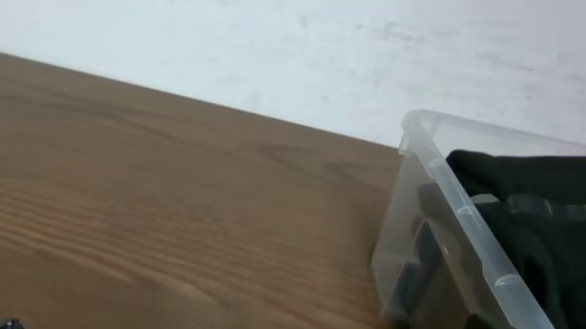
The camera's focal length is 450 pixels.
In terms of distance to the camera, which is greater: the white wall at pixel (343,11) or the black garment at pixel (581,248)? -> the white wall
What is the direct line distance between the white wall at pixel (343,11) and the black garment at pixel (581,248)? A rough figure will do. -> approx. 40 cm
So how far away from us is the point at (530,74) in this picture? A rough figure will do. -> approx. 58 cm
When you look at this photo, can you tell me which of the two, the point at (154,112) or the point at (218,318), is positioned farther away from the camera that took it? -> the point at (154,112)
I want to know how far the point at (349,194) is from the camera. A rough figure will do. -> approx. 49 cm
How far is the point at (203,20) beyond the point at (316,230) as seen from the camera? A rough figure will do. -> approx. 14 cm
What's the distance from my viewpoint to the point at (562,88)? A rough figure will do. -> approx. 58 cm
